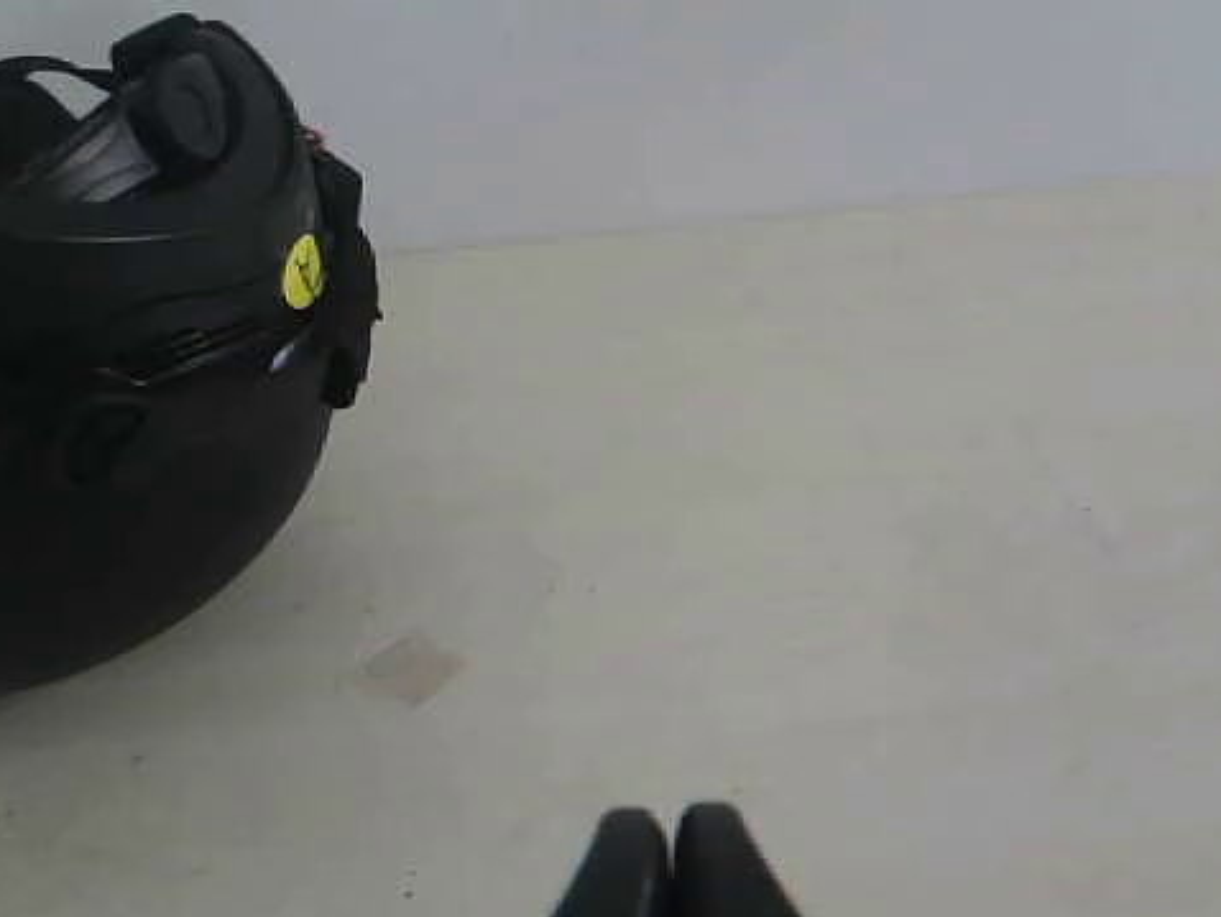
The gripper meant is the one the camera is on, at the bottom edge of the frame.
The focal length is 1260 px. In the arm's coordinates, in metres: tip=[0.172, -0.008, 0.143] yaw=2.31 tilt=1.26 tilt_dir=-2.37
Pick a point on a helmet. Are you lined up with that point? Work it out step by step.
Helmet: pixel (83, 386)
Where the gripper would land if lowered straight down: below the picture
Offset right in the picture ≈ -0.142 m
Offset up in the picture ≈ 0.184 m
Picture right, in the arm's axes = (cos(yaw), sin(yaw)) = (cos(2.31), sin(2.31)) = (-0.674, 0.739)
Picture up, in the arm's axes = (-sin(yaw), cos(yaw)) = (-0.739, -0.674)
Move = offset right * picture right + offset up * picture up = -0.142 * (-0.674, 0.739) + 0.184 * (-0.739, -0.674) = (-0.040, -0.229) m
New position = tip + move = (0.172, -0.008) + (-0.040, -0.229) = (0.132, -0.237) m
Length of the move = sqrt((-0.040)^2 + (-0.229)^2) = 0.232 m
Lined up (within 0.02 m)? 0.232 >= 0.02, so no
